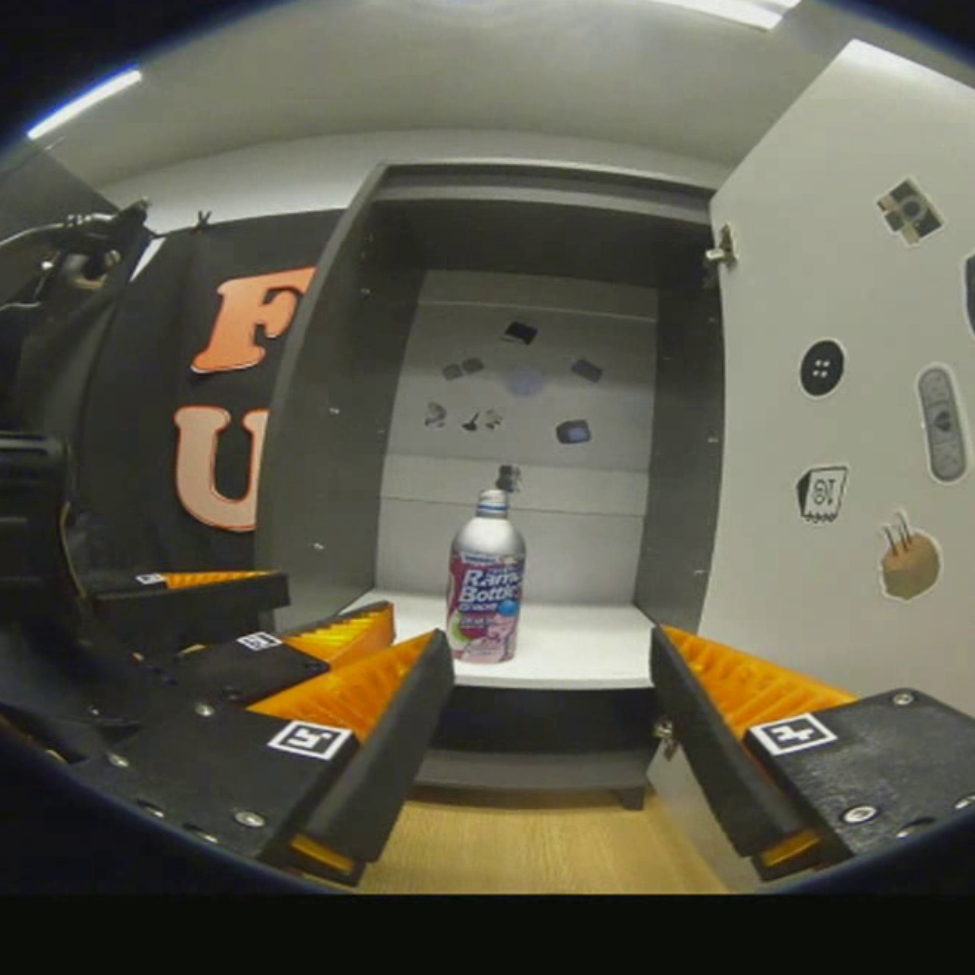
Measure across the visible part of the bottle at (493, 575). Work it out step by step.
Real span ≈ 6.5 cm
Endpoints: (449, 571), (521, 579)
Span in pixels = √((521 - 449)² + (579 - 571)²) = 72 px
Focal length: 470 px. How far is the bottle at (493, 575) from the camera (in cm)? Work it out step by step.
Distance = focal length × real span / span in pixels = 470 × 6.5 / 72 = 42.4 cm
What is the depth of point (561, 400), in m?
0.685
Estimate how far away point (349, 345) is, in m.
0.447
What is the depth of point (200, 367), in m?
0.811
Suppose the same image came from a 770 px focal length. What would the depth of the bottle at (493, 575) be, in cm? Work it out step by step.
Distance = focal length × real span / span in pixels = 770 × 6.5 / 72 = 69.5 cm
